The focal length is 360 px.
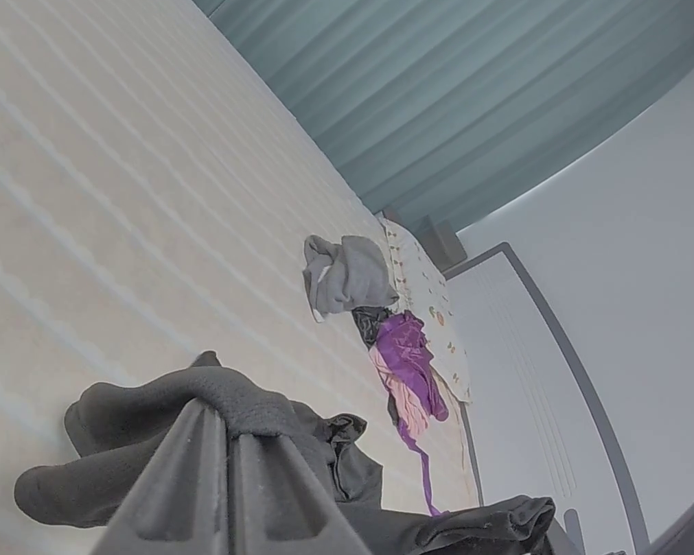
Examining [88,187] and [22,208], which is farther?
[88,187]

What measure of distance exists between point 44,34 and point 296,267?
587mm

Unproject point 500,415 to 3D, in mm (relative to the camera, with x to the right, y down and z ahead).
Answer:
(536, 468, 1218)

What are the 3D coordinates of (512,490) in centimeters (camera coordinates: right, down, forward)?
(53.0, 63.7, 102.3)

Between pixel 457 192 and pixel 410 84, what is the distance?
0.64m

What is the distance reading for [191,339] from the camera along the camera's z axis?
0.36 m

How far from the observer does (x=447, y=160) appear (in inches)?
71.38

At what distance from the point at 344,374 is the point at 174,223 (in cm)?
41.1

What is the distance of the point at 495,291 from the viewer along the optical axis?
1.59 metres

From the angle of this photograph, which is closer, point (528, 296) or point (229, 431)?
point (229, 431)

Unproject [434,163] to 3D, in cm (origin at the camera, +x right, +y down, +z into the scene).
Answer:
(47.1, -56.5, 182.2)

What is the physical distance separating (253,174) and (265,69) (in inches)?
42.21

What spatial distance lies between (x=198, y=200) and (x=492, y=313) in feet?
4.44

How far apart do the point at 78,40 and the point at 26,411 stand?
1.772 ft

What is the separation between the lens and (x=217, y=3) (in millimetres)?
1230

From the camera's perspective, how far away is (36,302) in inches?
8.51

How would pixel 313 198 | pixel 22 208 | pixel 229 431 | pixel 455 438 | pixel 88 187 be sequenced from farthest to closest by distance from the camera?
pixel 455 438 → pixel 313 198 → pixel 88 187 → pixel 22 208 → pixel 229 431

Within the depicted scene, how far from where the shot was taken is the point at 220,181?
0.57 meters

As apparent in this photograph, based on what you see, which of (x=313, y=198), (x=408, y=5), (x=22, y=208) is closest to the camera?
(x=22, y=208)

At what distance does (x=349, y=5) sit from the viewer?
131.2 centimetres

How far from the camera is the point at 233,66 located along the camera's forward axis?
983 millimetres

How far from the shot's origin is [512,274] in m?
1.60

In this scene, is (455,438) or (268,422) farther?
(455,438)
